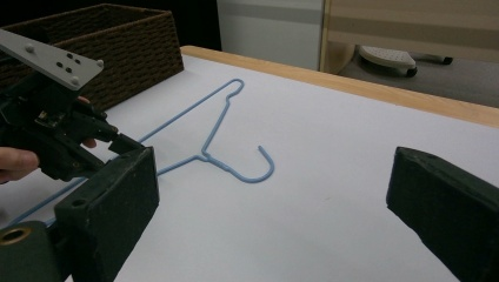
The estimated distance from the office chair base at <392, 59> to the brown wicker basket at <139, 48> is 164 cm.
